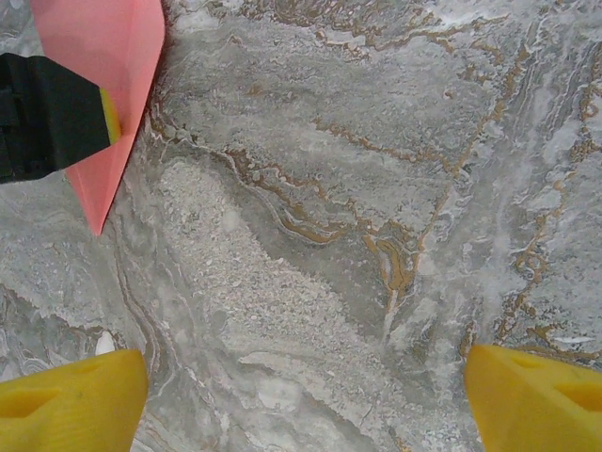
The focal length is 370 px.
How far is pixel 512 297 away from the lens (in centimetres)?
13.7

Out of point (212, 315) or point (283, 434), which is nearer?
point (283, 434)

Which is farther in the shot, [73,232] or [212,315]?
[73,232]

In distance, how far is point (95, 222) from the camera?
0.259 metres

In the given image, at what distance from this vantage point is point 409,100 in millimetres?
164

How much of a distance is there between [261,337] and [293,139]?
10.2cm

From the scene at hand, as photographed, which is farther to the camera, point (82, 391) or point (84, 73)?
point (84, 73)

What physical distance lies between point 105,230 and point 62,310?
0.072 m

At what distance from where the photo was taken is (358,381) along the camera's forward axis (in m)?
0.160

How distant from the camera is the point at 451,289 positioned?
147 millimetres

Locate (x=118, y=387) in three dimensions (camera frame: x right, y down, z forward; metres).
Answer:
(-0.041, 0.036, 0.082)

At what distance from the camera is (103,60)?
277 mm

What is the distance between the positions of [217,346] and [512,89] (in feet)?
0.602

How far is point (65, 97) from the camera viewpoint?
20.1 centimetres

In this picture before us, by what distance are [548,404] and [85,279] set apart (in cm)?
27.8

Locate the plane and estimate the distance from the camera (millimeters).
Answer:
(123, 48), 269 millimeters

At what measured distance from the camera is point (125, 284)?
0.782ft

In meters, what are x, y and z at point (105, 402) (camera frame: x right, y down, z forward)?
(-0.042, 0.037, 0.077)
